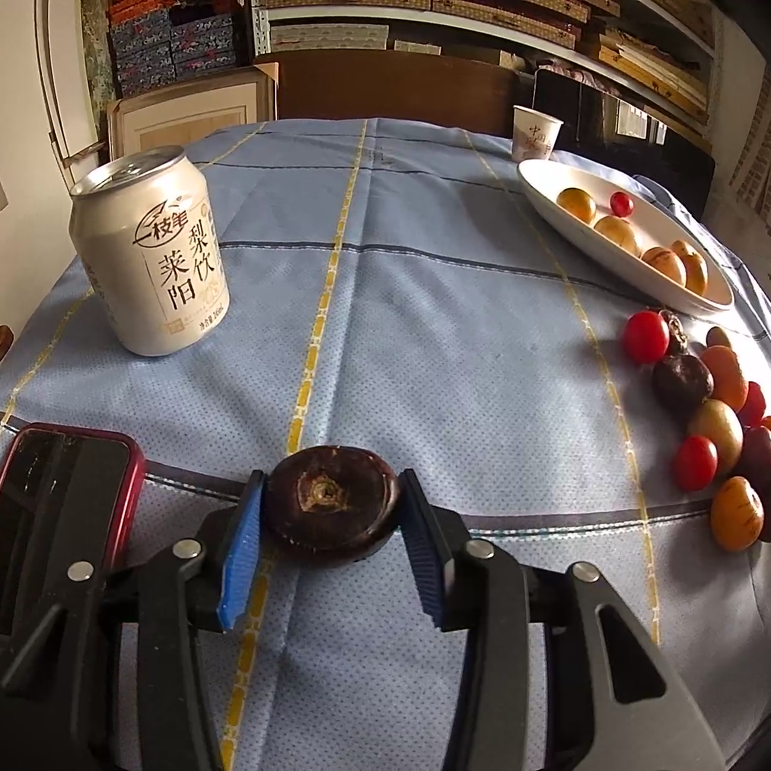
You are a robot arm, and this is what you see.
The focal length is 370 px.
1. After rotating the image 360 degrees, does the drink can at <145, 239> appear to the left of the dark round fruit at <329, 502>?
Yes
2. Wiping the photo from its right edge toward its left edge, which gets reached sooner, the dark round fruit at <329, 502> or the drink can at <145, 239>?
The dark round fruit
